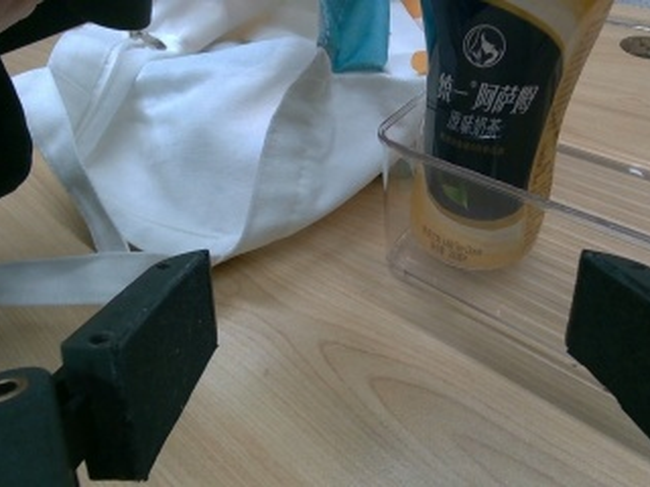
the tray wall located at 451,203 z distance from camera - 17 centimeters
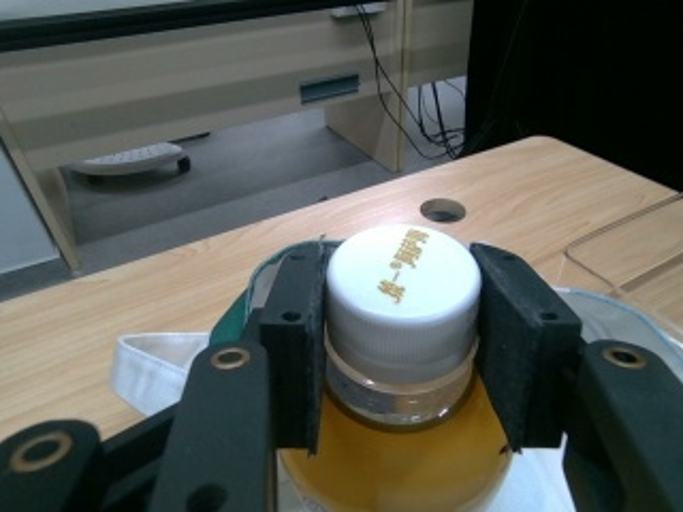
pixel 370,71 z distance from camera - 156 centimeters
